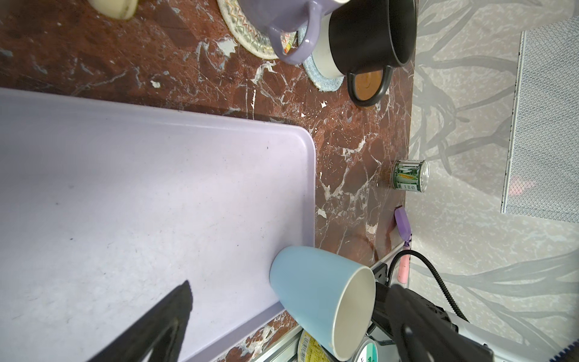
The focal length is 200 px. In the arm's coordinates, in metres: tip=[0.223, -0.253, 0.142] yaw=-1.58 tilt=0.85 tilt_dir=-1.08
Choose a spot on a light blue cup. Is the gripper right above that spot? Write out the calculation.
Light blue cup: at (316, 291)
Going straight down, the gripper lands at: (189, 229)
Gap right in the picture ≈ 0.085 m
Gap up in the picture ≈ -0.059 m
Picture right, in the arm's axes = (cos(yaw), sin(yaw)) = (cos(-1.58), sin(-1.58)) = (-0.009, -1.000)
Picture up, in the arm's axes = (-sin(yaw), cos(yaw)) = (1.000, -0.009)
Move = gap right * picture right + gap up * picture up = 0.085 * (-0.009, -1.000) + (-0.059) * (1.000, -0.009) = (-0.060, -0.084) m
New position = tip + move = (0.223, -0.253) + (-0.060, -0.084) = (0.163, -0.337) m
Length of the move = sqrt((-0.060)^2 + (-0.084)^2) = 0.103 m
Lined up (within 0.02 m)? 0.103 >= 0.02, so no
